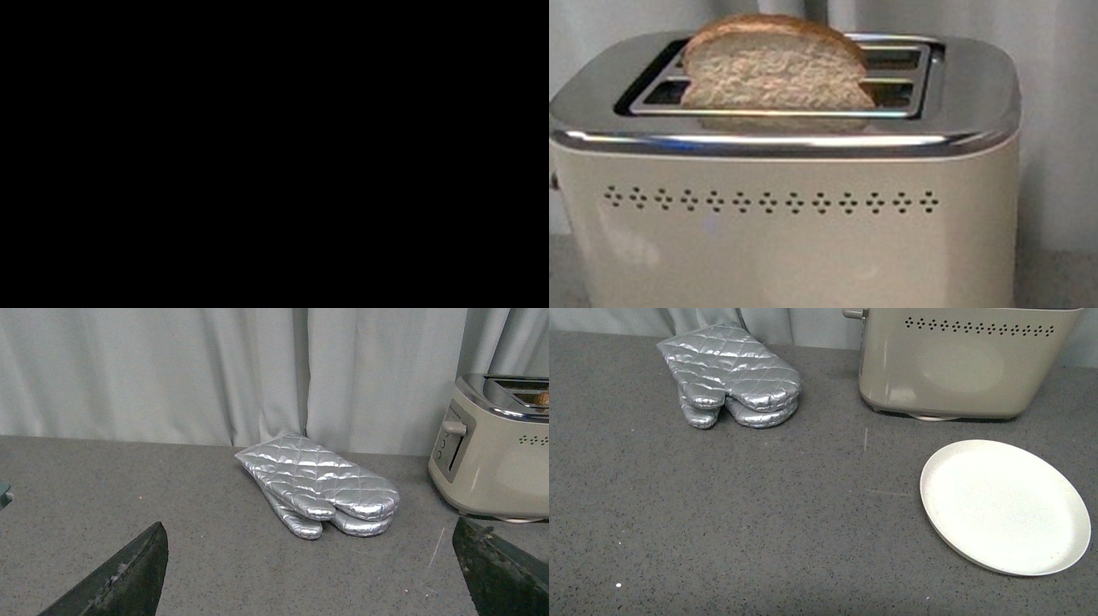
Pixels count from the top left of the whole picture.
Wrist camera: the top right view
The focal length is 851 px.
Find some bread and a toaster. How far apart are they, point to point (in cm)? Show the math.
Bread: pixel (775, 64), depth ≈ 42.8 cm
Toaster: pixel (786, 237), depth ≈ 43.7 cm
Offset across the image ≈ 8.7 cm
Depth offset = 43.7 − 42.8 = 0.9 cm
Total distance = √(offset across the image² + depth offset²) = √(8.7² + 0.9²) = 8.7 cm
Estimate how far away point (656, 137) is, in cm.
41.3
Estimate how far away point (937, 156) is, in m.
0.415
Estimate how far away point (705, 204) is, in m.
0.430
